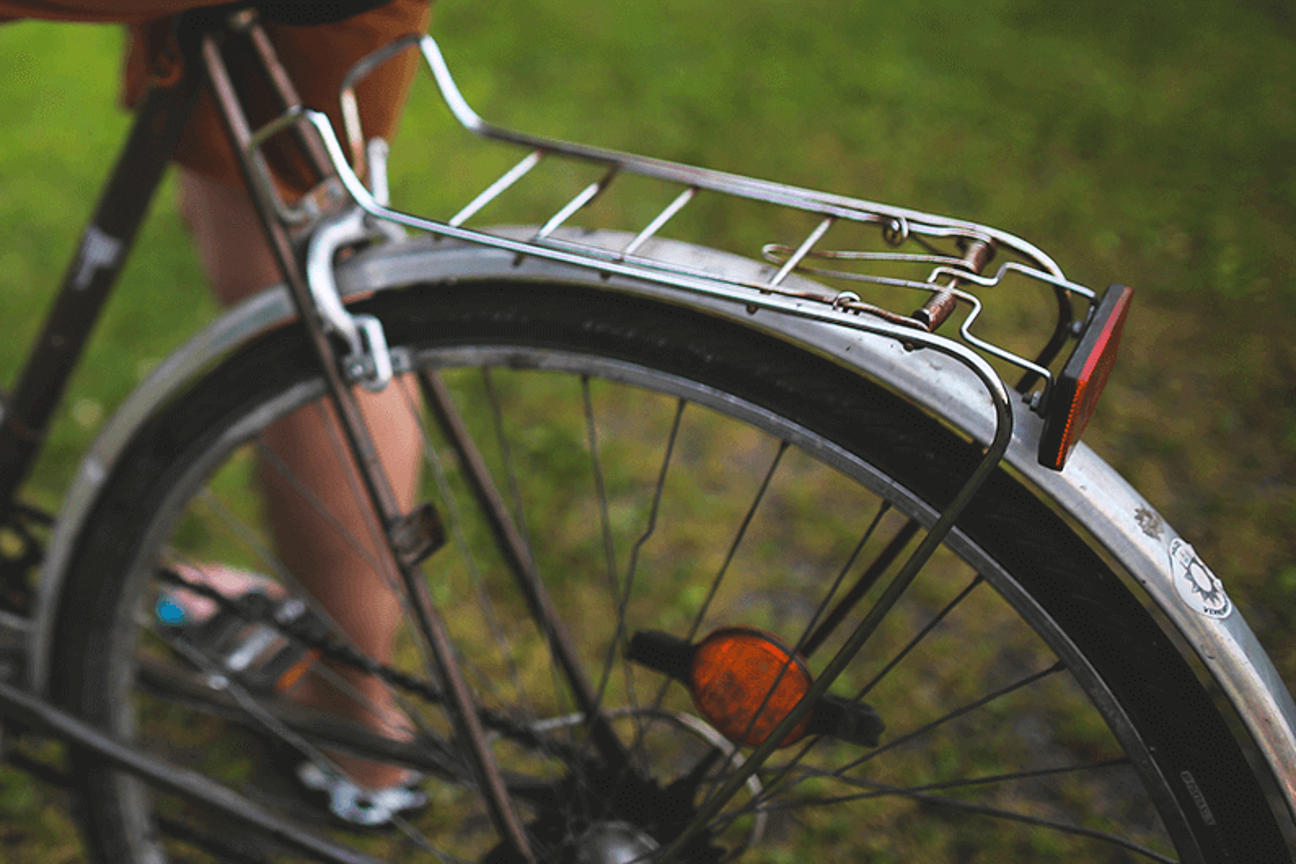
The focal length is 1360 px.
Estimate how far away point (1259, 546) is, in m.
0.971
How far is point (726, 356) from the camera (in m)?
0.537
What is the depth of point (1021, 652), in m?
0.925
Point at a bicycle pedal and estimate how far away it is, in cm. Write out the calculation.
Location: (248, 639)
Edges: (158, 617), (318, 657)
Span in pixels = sqrt((318 - 158)^2 + (657 - 617)^2) = 165 px
True span: about 9.3 cm
Distance from the camera = focal length * true span / span in pixels = 1360 * 9.3 / 165 = 76.7 cm
